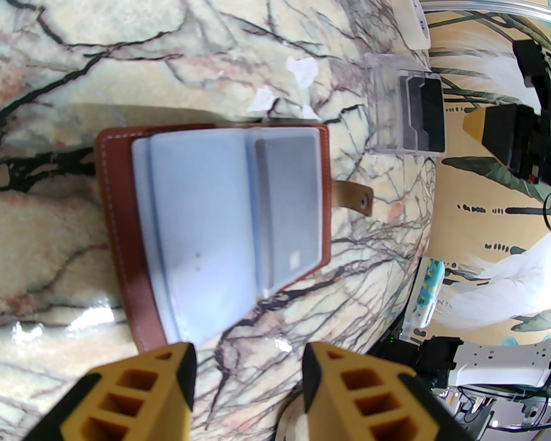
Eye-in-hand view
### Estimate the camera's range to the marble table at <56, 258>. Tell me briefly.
From the lens, the marble table at <56, 258> is about 0.09 m away.

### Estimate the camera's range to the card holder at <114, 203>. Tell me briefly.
From the lens, the card holder at <114, 203> is about 0.09 m away.

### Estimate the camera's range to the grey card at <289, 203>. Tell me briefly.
From the lens, the grey card at <289, 203> is about 0.16 m away.

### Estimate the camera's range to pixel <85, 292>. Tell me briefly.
From the lens, pixel <85, 292> is about 0.10 m away.

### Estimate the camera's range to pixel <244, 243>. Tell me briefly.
From the lens, pixel <244, 243> is about 0.14 m away.

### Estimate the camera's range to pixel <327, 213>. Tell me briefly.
From the lens, pixel <327, 213> is about 0.20 m away.

